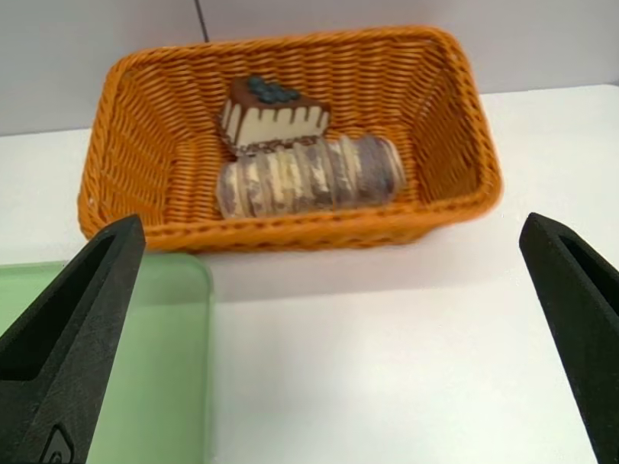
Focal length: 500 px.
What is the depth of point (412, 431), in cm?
33.9
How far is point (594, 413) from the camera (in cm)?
8.7
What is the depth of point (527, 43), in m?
0.447
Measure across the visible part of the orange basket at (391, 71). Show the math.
Real span ≈ 29.7 cm
Edge pixels: (85, 163), (487, 127)
Span in pixels = √((487 − 85)² + (163 − 127)²) = 404 px
